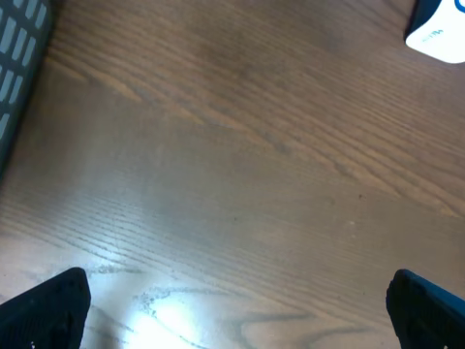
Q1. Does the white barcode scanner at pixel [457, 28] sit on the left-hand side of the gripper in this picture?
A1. no

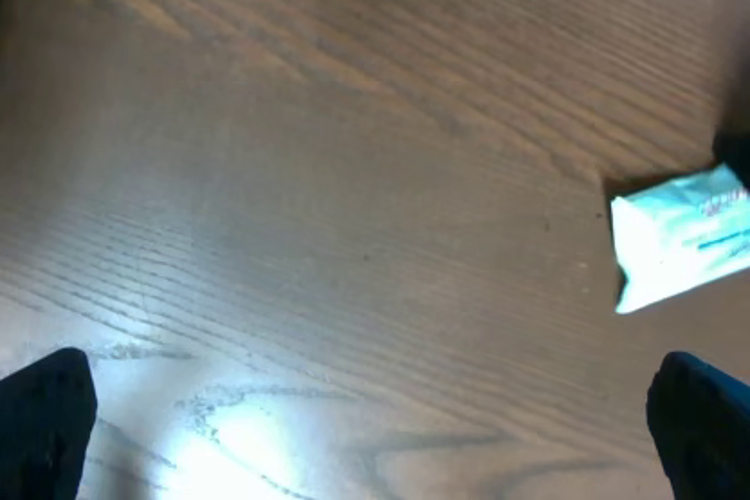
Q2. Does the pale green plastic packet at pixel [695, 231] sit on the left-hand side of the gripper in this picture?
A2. no

